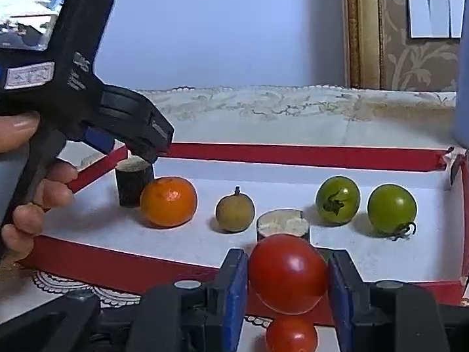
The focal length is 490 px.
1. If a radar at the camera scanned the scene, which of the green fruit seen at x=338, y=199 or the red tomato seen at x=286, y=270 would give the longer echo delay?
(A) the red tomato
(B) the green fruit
B
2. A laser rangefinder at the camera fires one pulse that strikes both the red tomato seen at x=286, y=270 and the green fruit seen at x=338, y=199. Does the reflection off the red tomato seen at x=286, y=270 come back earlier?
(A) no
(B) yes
B
